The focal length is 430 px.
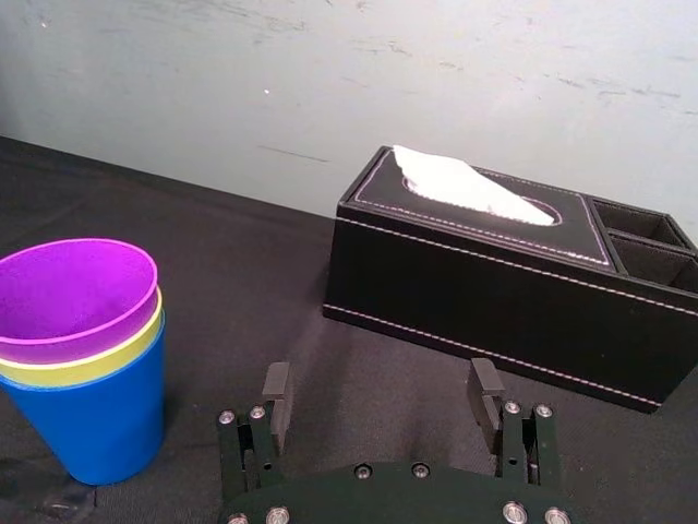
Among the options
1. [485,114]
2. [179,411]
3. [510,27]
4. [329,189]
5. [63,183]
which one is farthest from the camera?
[329,189]

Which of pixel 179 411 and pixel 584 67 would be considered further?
pixel 584 67

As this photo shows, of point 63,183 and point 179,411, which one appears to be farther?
point 63,183

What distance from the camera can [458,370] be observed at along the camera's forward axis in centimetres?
29.8

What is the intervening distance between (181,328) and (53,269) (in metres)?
0.122

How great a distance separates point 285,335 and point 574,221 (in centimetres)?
21.7

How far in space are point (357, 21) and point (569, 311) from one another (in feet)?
1.618

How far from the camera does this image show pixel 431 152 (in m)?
0.640

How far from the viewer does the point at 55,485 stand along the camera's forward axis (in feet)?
0.657

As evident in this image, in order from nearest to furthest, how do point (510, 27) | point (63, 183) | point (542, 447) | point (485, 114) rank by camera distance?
point (542, 447) → point (63, 183) → point (510, 27) → point (485, 114)

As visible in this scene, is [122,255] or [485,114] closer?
[122,255]

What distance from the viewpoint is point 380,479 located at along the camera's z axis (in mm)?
120

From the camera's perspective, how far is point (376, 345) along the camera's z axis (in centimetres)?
30.7

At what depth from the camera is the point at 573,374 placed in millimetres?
288

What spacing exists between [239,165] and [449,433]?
24.18 inches

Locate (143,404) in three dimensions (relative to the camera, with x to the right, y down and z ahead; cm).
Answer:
(-9.1, 5.9, 18.6)

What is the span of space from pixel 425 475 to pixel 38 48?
0.934 meters

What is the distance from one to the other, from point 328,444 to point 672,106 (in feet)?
1.921

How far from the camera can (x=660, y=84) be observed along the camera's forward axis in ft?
1.708

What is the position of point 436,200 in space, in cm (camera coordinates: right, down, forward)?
(5.7, -4.7, 29.3)

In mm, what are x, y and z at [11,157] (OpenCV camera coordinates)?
(-369, -120, 459)

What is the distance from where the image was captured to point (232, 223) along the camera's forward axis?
1.352 ft

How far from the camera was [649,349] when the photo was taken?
0.261 metres
